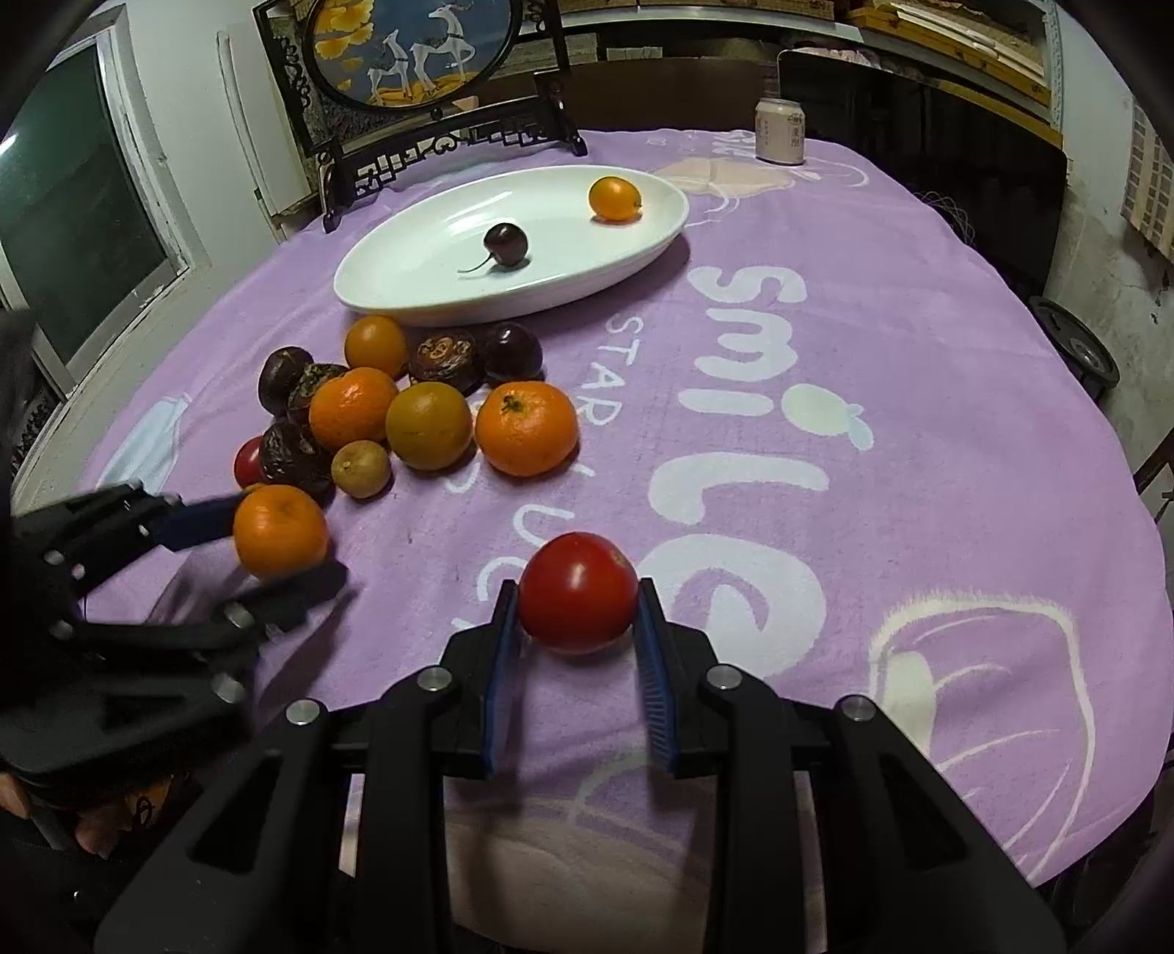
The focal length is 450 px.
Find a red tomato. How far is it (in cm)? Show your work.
Position in the image: (577, 591)
Edges: (573, 653), (581, 532)
Span in the image = √((581 − 573)² + (653 − 532)²) = 121 px
Real span ≈ 3.0 cm
Depth = focal length × real span / span in the image = 450 × 3.0 / 121 = 11.2 cm
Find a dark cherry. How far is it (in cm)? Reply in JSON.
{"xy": [505, 245], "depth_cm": 26.2}
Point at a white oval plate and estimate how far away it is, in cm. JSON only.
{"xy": [412, 282], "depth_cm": 29.2}
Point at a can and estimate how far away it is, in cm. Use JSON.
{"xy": [779, 130], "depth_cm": 39.1}
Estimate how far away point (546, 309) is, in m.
0.227
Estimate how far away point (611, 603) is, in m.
0.103
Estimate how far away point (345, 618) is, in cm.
14.4
